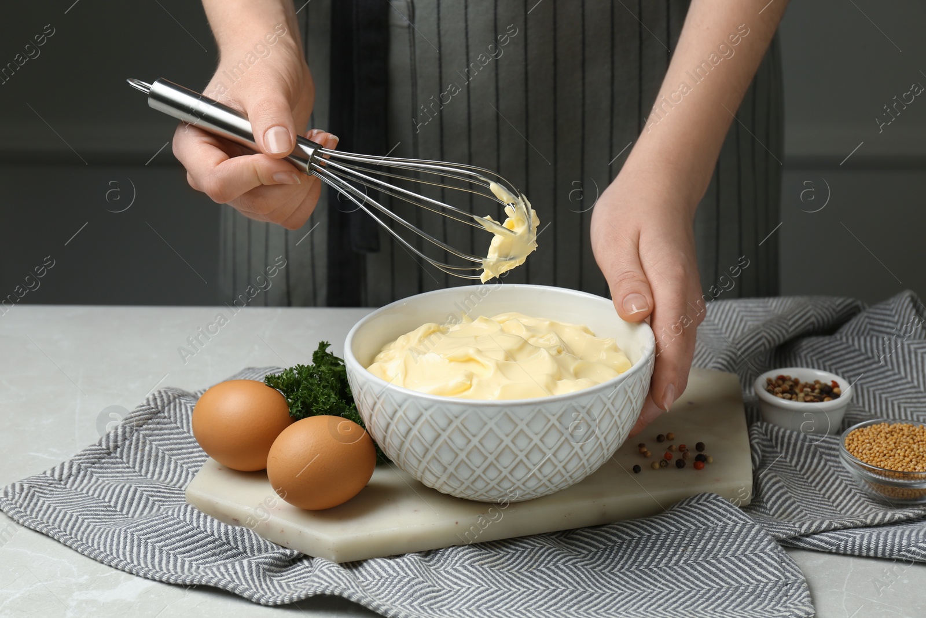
Which one is more distant from the lens: the white ceramic bowl at pixel (509, 425) or the curly parsley sprig at pixel (319, 390)? Answer in a sentence.
Answer: Of the white ceramic bowl at pixel (509, 425) and the curly parsley sprig at pixel (319, 390), the camera is farther from the curly parsley sprig.
Distance of the brown egg at pixel (320, 461) from the lens? Answer in a sentence.
Answer: The z-distance from the camera to the brown egg at pixel (320, 461) is 604mm.
Along the camera's optical axis, how much farther is point (537, 87) than the stainless steel whisk at pixel (349, 171)? Answer in a sentence.
Answer: Taking the stainless steel whisk at pixel (349, 171) as the reference, point (537, 87) is farther away by 286mm.
Let me know the depth of point (143, 428). Answer in a sentence.
Answer: Looking through the camera, point (143, 428) is about 719mm away.
Which is nearest the camera out of the white marble serving board at pixel (473, 520) and point (812, 348)? Answer in a sentence.
Answer: In the depth comparison of the white marble serving board at pixel (473, 520) and point (812, 348), the closer one is the white marble serving board at pixel (473, 520).
please estimate depth for point (882, 451)
Answer in a sentence.
Answer: Point (882, 451) is at a depth of 661mm.
Could you work out the distance between the curly parsley sprig at pixel (319, 390) and the white marble serving board at pixel (473, 520)? Answer in a sentence.
Answer: As the crow flies, the curly parsley sprig at pixel (319, 390) to the white marble serving board at pixel (473, 520) is 127mm.
